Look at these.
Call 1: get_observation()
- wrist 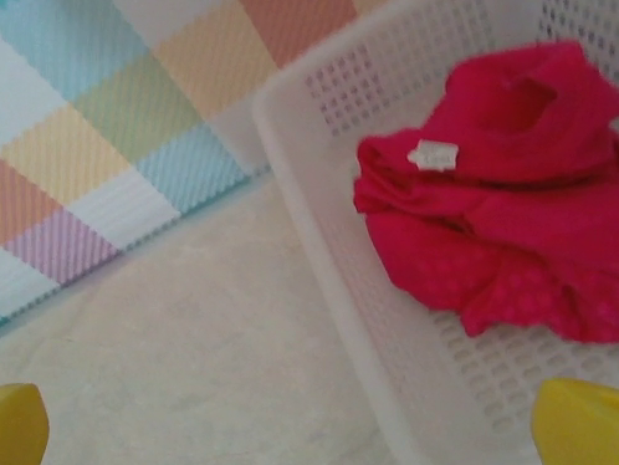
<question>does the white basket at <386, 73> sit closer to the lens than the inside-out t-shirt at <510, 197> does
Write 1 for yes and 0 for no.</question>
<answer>0</answer>
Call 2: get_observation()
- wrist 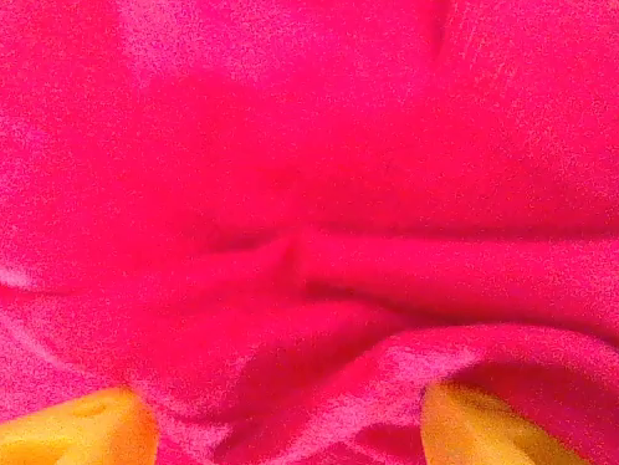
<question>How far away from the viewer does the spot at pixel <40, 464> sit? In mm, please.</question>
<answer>71 mm</answer>
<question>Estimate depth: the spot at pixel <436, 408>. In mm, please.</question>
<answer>87 mm</answer>
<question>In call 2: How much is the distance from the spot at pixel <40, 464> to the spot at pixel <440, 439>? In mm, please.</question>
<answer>65 mm</answer>
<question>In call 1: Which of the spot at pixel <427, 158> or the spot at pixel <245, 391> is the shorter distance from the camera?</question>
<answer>the spot at pixel <427, 158></answer>
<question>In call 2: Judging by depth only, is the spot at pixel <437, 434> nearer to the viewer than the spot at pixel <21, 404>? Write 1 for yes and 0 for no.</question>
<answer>1</answer>
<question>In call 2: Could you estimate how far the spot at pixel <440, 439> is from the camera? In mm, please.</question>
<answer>86 mm</answer>
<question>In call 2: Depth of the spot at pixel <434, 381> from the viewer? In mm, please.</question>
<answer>88 mm</answer>
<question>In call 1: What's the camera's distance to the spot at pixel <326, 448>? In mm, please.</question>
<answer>341 mm</answer>
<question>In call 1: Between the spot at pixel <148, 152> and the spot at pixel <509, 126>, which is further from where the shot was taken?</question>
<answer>the spot at pixel <148, 152></answer>
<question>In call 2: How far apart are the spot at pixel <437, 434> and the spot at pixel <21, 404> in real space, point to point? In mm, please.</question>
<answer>110 mm</answer>
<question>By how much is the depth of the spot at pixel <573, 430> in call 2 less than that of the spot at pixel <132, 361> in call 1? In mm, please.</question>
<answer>375 mm</answer>
